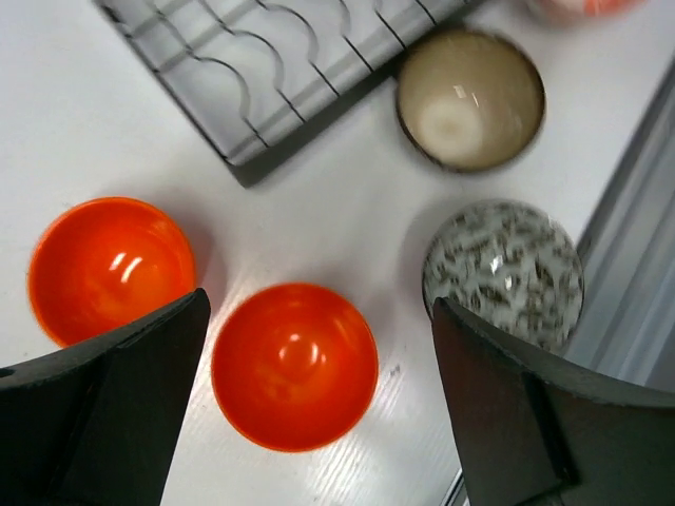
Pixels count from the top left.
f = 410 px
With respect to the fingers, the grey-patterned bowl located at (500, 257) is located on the right.
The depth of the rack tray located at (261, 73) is 0.340 m.
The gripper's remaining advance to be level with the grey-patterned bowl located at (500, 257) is 0.132 m.
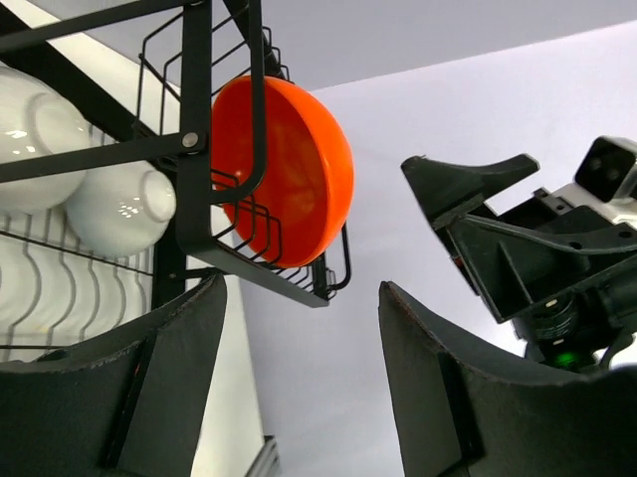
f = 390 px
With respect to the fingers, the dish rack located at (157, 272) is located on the left.
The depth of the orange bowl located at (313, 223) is 0.240 m.
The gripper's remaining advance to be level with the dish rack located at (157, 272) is 0.196 m.
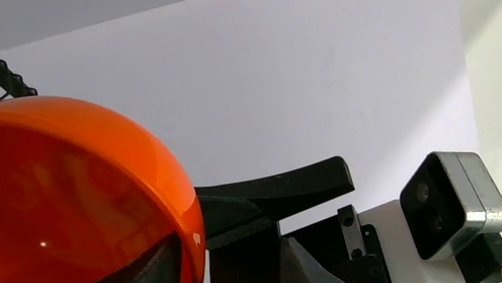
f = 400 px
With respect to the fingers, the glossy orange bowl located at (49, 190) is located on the left.
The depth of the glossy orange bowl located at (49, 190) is 0.166 m.
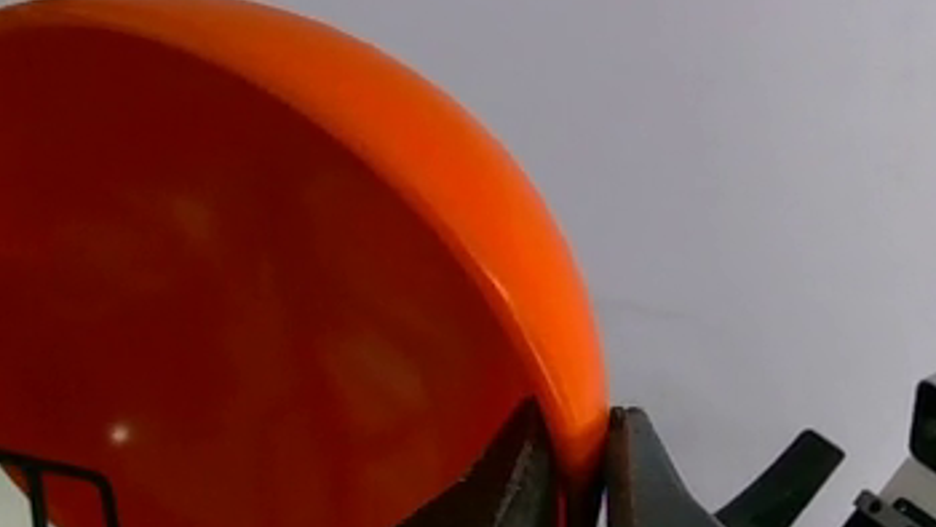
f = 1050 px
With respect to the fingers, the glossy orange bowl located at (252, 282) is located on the left.
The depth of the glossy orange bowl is 0.189 m.
